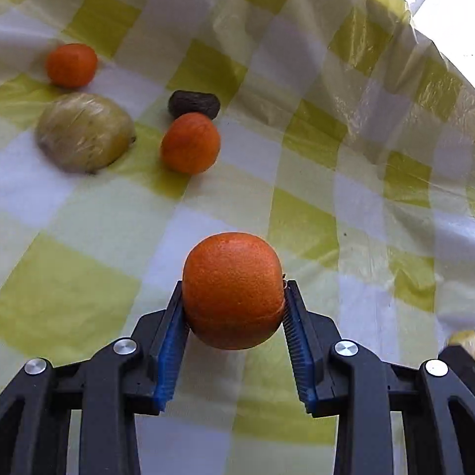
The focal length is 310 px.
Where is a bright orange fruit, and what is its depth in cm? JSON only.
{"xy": [232, 291], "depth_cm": 9.5}
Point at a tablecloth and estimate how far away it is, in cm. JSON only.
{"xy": [50, 293], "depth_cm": 11.0}
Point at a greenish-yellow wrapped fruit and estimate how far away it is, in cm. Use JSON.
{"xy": [84, 131], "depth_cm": 14.7}
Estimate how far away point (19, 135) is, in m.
0.150
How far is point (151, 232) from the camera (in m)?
0.153
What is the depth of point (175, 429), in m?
0.098
